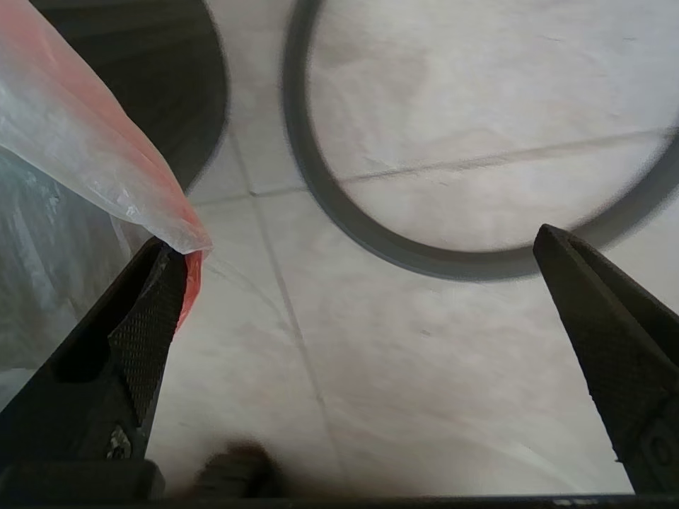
Please determine how far apart the point at [660, 226] and the point at [366, 180] are. Use cm. No need to be exact. Answer: about 20 cm
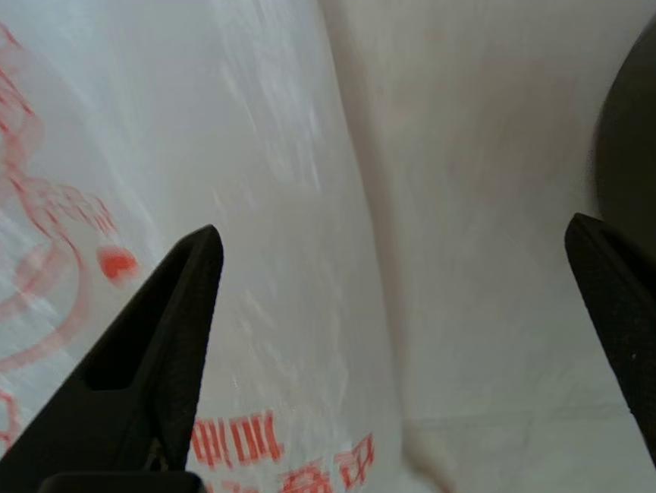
Please determine how far apart the point at [557, 166] and the point at [409, 475] are. Use cm. No need to be exact. Answer: about 22 cm
